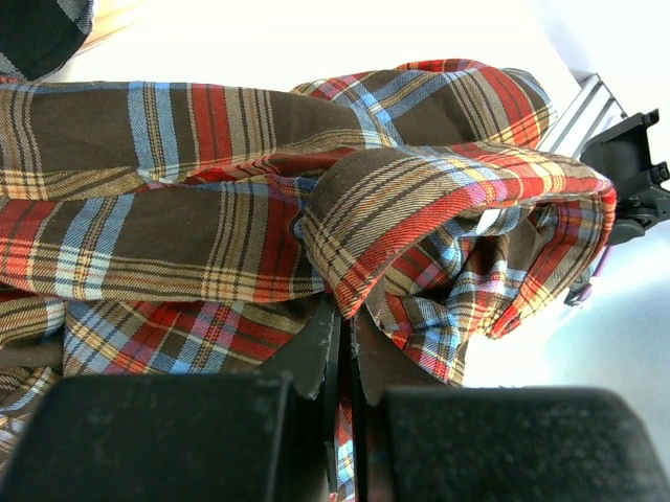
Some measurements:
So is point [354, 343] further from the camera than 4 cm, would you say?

yes

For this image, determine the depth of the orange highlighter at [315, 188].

I don't see an orange highlighter.

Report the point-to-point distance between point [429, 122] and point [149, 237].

Somewhere around 17.4 cm.

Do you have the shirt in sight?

yes

